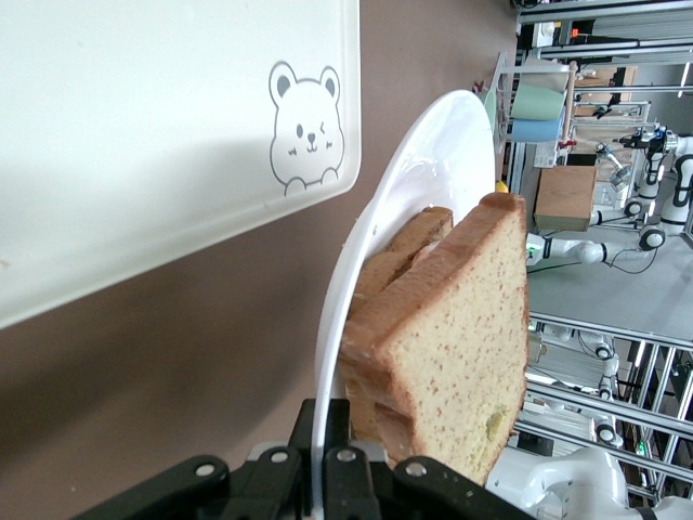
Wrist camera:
<question>Along the viewing direction, how far away is the point at x=350, y=356, in metres? Leave out the unit.</question>
<answer>0.14</answer>
<question>Pick the farther one: the point at x=567, y=189 or the point at x=104, y=276.</question>
<answer>point at x=567, y=189</answer>
<question>So how far away from us is the point at x=439, y=119 in this picture, in metres? Leave out the unit.</question>
<answer>0.19</answer>
<question>Is the point at x=30, y=365 nearer to the point the photo was taken from than the point at x=266, y=212?</question>
<answer>Yep</answer>
<question>For this image, determine the depth of the point at x=447, y=85. Report lengths in metres. Leave out the unit.</question>
<answer>0.70</answer>
